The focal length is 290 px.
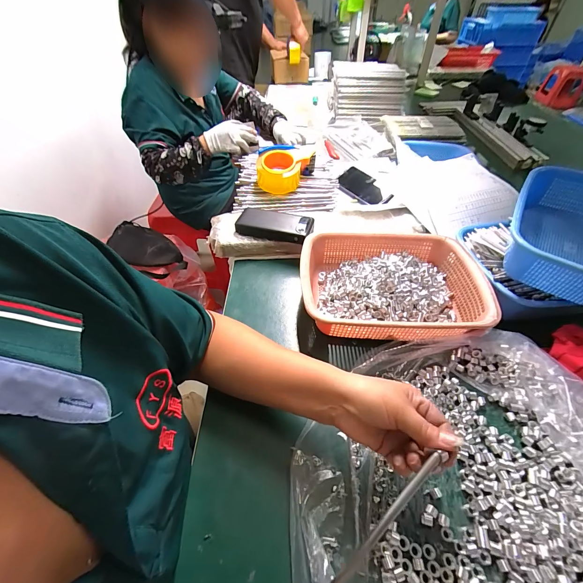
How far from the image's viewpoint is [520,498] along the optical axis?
323 millimetres

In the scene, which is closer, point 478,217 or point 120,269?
point 120,269

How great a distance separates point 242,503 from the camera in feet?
1.084

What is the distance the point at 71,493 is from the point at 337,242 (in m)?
0.489

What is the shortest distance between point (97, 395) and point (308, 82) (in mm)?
1639

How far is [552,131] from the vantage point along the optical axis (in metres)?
1.066

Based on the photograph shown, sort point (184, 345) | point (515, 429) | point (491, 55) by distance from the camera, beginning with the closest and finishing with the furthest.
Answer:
1. point (184, 345)
2. point (515, 429)
3. point (491, 55)

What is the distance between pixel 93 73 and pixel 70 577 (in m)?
1.197

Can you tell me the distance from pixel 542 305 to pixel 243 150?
30.21 inches

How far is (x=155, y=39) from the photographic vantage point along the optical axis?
29.05 inches

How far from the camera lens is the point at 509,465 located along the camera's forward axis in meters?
0.345

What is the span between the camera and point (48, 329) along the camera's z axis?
6.55 inches

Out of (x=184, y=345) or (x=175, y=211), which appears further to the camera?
(x=175, y=211)

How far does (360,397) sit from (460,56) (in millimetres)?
1974

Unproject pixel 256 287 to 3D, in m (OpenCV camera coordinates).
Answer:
(-0.067, -0.008, 0.548)

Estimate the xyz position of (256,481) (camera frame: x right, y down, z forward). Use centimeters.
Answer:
(-4.2, 22.6, 34.4)

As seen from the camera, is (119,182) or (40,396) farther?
(119,182)

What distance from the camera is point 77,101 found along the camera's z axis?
959 mm

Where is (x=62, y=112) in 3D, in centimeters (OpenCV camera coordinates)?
(-78.2, -61.0, 98.3)

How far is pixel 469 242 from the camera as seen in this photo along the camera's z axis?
21.29 inches

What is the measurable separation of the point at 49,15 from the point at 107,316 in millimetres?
1135

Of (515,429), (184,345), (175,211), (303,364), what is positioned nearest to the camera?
(184,345)

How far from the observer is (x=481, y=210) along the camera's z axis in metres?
0.629
